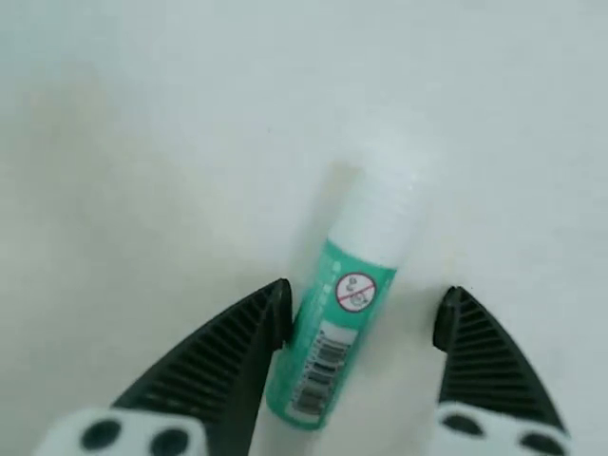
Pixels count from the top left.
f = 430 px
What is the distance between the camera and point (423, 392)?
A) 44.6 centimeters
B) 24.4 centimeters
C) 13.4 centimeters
C)
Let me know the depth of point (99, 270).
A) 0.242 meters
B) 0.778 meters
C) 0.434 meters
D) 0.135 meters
D)
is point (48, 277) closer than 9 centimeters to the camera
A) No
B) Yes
A)
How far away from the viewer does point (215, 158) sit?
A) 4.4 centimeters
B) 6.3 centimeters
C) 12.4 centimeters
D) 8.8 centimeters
C)
